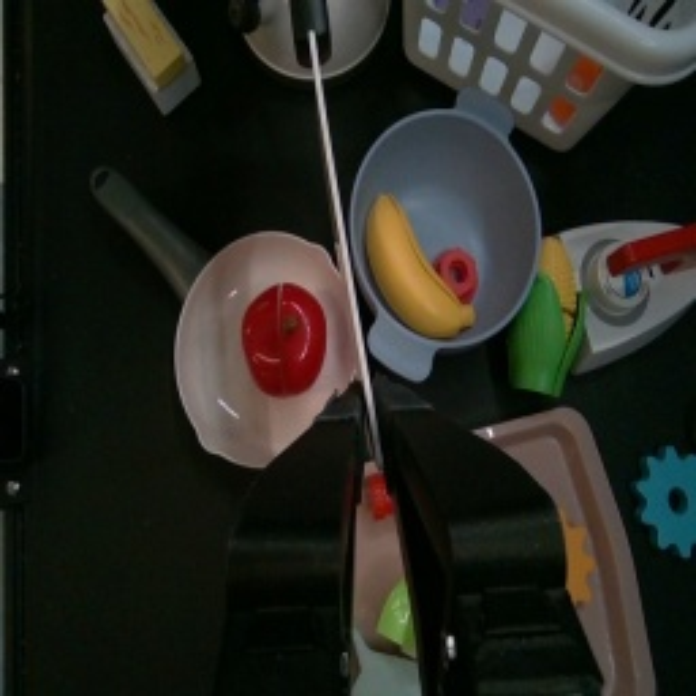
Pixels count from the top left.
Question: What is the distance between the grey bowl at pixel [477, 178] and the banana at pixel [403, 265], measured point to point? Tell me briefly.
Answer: 0.074 meters or so.

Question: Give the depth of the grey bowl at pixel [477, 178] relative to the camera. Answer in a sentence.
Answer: Its depth is about 0.298 meters.

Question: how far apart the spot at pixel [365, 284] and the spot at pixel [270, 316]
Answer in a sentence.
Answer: It's about 0.059 meters.

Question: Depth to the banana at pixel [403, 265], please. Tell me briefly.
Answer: Roughly 0.281 meters.

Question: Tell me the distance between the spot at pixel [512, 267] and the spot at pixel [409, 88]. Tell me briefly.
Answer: 0.150 meters

